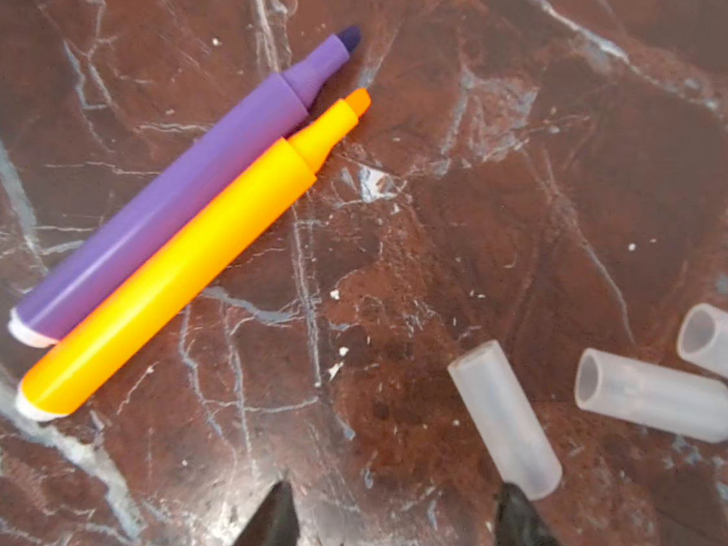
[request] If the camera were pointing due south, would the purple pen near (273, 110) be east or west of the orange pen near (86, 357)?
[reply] West
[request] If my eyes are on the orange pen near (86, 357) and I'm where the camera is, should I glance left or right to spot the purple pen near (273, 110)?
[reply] Right
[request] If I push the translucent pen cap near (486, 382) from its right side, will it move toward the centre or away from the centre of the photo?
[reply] Toward the centre
